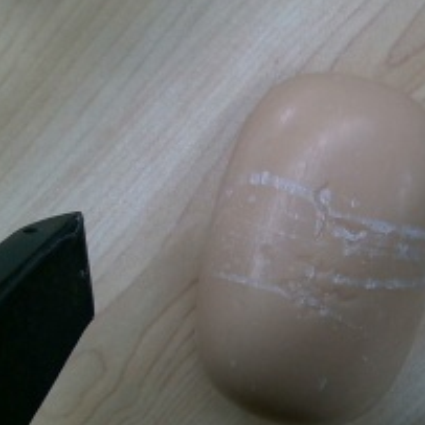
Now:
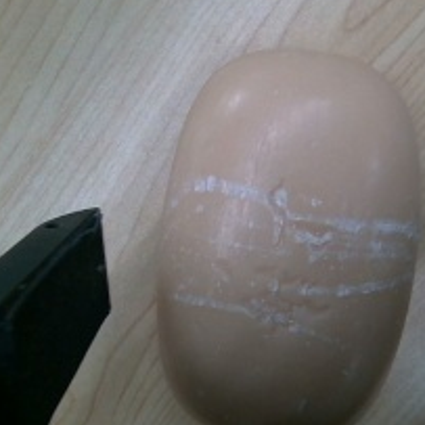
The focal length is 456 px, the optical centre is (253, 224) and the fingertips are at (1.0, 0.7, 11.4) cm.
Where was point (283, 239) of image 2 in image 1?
[323, 232]
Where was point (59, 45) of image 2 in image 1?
[137, 49]
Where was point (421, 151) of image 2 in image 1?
out of view
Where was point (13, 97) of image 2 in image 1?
[90, 90]
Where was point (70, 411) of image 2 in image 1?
[100, 379]
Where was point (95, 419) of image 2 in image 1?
[122, 389]
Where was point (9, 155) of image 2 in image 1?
[79, 140]
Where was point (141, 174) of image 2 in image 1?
[194, 169]
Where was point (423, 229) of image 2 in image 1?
out of view
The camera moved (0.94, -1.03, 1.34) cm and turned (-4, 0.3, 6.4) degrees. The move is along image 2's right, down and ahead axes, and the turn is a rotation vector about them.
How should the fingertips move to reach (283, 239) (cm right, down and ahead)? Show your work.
Match in image 1: (323, 232)
Lens distortion: small
Without the rotation = (323, 232) rotated by (4, -0.3, -6.4) degrees = (319, 192)
Disparity in y = 192 - 239 = -47 px
Pixels from centre = 192 - 224 = -32 px
Depth = (focal length × move down - pixels from centre × move ahead) / disparity = (456 × (-1.03) - (-32) × 1.34) / (-47) = (-469.68 - (-42.88)) / (-47) = -426.8 / (-47) = 9.1 cm
Right of the camera = (x - centre x) × depth / focal length = (283 - 253) × 9.1 / 456 = 0.6 cm
Down from the camera = (y - centre y) × depth / focal length = (239 - 224) × 9.1 / 456 = 0.3 cm
From the fingertips = (right, down, depth) - fingertips = (0.6, 0.3, 9.1) - (1.0, 0.7, 11.4) = (-0.4, -0.4, -2.3) cm
If I closed now, would that point be between the fingertips? maybe
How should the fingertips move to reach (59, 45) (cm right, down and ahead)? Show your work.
Match in image 1: (137, 49)
Lens distortion: small
Without the rotation = (137, 49) rotated by (4, -0.3, -6.4) degrees = (110, 26)
Disparity in x = 110 - 59 = 51 px
Pixels from centre = 110 - 253 = -143 px
Depth = (focal length × move right - pixels from centre × move ahead) / disparity = (456 × 0.94 - (-143) × 1.34) / 51 = (428.64 - (-191.62)) / 51 = 620.26 / 51 = 12.2 cm
Right of the camera = (x - centre x) × depth / focal length = (59 - 253) × 12.2 / 456 = -5.2 cm
Down from the camera = (y - centre y) × depth / focal length = (45 - 224) × 12.2 / 456 = -4.8 cm
From the fingertips = (right, down, depth) - fingertips = (-5.2, -4.8, 12.2) - (1.0, 0.7, 11.4) = (-6.2, -5.5, 0.8) cm
If I closed now, would that point be between the fingertips? no
